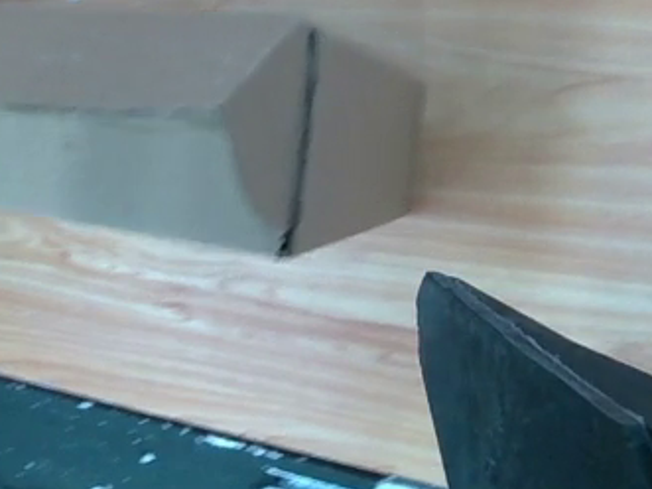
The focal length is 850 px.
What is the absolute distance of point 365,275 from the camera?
1.317ft

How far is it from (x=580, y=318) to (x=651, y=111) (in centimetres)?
8.9

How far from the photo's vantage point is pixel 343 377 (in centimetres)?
40.9

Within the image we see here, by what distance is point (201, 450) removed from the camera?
0.430 meters

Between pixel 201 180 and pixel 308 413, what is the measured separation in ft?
0.742

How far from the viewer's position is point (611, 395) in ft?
0.324

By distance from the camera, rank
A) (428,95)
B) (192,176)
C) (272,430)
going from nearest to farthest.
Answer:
(192,176), (428,95), (272,430)

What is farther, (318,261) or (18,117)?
(318,261)

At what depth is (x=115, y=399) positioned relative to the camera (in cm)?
44.2

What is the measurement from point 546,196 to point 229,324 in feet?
0.518

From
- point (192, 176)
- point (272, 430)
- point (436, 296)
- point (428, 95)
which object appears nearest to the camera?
point (436, 296)

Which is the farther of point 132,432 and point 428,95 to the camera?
point 132,432

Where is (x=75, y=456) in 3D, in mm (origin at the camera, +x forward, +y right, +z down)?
(448, -136, 115)

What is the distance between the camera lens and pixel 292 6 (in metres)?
0.398

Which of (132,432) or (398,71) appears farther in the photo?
(132,432)

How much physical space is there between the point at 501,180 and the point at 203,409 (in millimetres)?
182

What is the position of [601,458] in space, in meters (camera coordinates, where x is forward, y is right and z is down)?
(0.093, 0.027, 0.021)

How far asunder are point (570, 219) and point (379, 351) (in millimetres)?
101

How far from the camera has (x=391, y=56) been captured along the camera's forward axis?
390 mm

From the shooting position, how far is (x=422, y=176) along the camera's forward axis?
1.284 ft

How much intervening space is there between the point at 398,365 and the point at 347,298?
0.038 meters

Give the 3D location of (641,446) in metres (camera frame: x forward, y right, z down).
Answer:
(0.086, 0.028, 0.019)

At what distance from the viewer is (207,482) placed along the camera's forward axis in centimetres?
43.0
